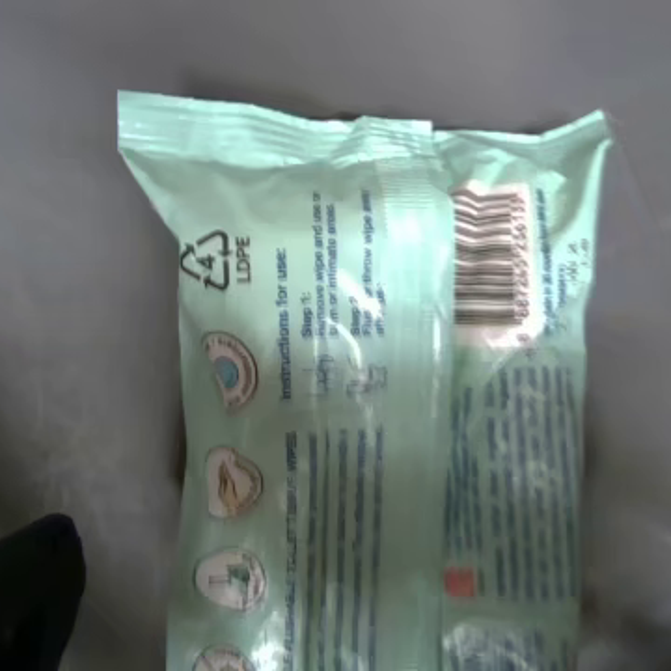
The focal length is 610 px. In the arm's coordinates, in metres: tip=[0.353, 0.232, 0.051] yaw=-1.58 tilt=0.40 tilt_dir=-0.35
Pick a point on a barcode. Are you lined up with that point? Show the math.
Barcode: pixel (476, 245)
Spot straight below the gripper: (363, 486)
Offset right in the image: about 0.019 m
Offset up in the image: about 0.049 m
Image right, in the arm's axes = (cos(yaw), sin(yaw)) = (cos(-1.58), sin(-1.58)) = (-0.009, -1.000)
Image up, in the arm's axes = (-sin(yaw), cos(yaw)) = (1.000, -0.009)
Move = offset right * image right + offset up * image up = 0.019 * (-0.009, -1.000) + 0.049 * (1.000, -0.009) = (0.049, -0.019) m
Target = tip + move = (0.353, 0.232) + (0.049, -0.019) = (0.402, 0.213) m
Length of the move = sqrt(0.049^2 + (-0.019)^2) = 0.053 m
Lined up (within 0.02 m)? 0.053 >= 0.02, so no
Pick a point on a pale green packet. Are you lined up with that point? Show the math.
Pale green packet: pixel (526, 178)
Spot straight below the gripper: (363, 486)
Offset right in the image: about 0.029 m
Offset up in the image: about 0.062 m
Image right, in the arm's axes = (cos(yaw), sin(yaw)) = (cos(-1.58), sin(-1.58)) = (-0.009, -1.000)
Image up, in the arm's axes = (-sin(yaw), cos(yaw)) = (1.000, -0.009)
Move = offset right * image right + offset up * image up = 0.029 * (-0.009, -1.000) + 0.062 * (1.000, -0.009) = (0.062, -0.030) m
Target = tip + move = (0.353, 0.232) + (0.062, -0.030) = (0.415, 0.202) m
Length of the move = sqrt(0.062^2 + (-0.030)^2) = 0.069 m
Lined up (within 0.02 m)? 0.069 >= 0.02, so no
